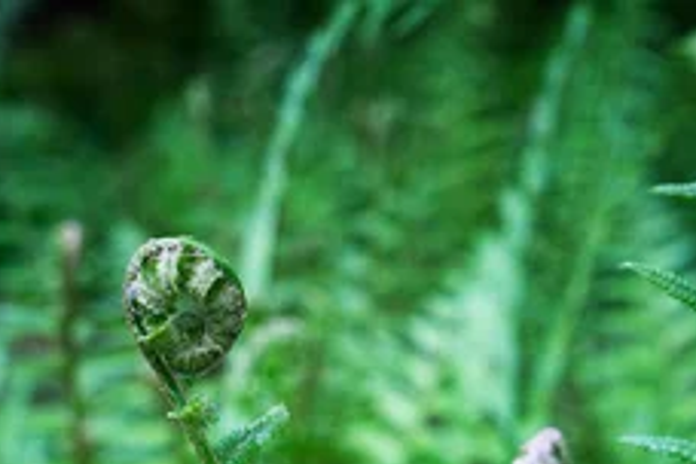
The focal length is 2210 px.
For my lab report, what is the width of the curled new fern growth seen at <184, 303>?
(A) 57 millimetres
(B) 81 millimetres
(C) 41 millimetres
C
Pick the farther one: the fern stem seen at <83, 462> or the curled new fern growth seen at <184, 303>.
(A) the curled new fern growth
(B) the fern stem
B
